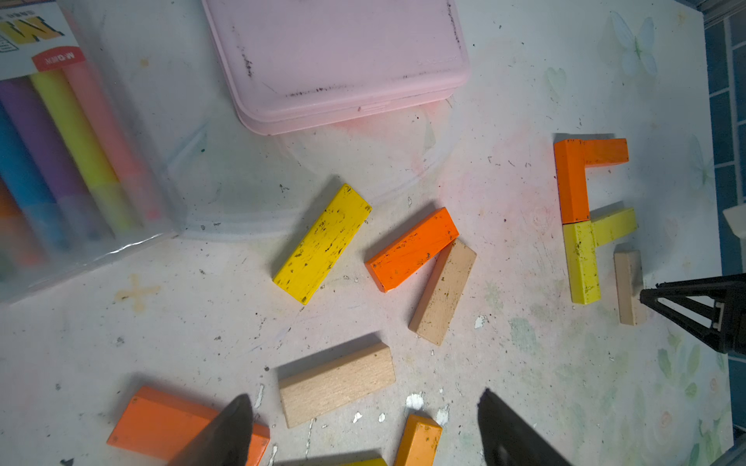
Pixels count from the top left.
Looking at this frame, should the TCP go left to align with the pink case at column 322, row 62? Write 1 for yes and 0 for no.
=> 1
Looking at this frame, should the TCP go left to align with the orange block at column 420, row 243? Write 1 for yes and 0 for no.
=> 0
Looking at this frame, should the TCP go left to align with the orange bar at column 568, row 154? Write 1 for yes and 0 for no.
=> 0
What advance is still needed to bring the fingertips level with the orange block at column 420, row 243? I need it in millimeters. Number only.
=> 142
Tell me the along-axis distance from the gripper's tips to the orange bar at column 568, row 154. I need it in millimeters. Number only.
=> 246
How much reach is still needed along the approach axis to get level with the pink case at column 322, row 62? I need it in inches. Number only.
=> 6.1
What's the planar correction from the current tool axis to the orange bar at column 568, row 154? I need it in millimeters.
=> right 230, up 44
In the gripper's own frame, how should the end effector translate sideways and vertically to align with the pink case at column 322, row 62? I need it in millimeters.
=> left 30, up 114
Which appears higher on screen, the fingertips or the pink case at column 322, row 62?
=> the pink case at column 322, row 62
